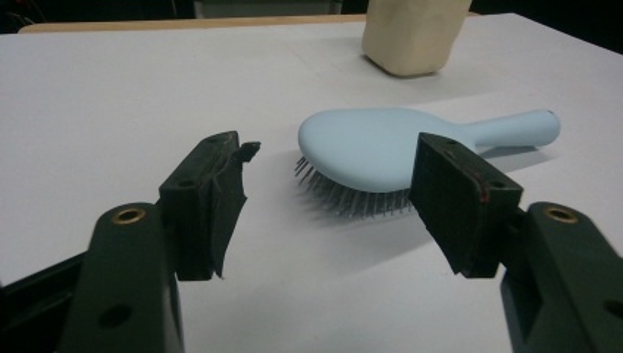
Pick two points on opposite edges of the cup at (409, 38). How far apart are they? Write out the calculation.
Actual span ≈ 9.5 cm
Opposite edges: (363, 38), (454, 38)
Span in pixels = 454 − 363 = 91 px
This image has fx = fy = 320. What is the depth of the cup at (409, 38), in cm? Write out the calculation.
Distance = focal length × actual span ÷ span in pixels = 320 × 9.5 ÷ 91 = 33.4 cm
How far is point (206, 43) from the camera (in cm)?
36.2
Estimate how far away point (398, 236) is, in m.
0.186
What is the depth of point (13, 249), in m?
0.153
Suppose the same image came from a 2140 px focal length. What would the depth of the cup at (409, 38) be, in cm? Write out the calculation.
Distance = focal length × actual span ÷ span in pixels = 2140 × 9.5 ÷ 91 = 223.4 cm
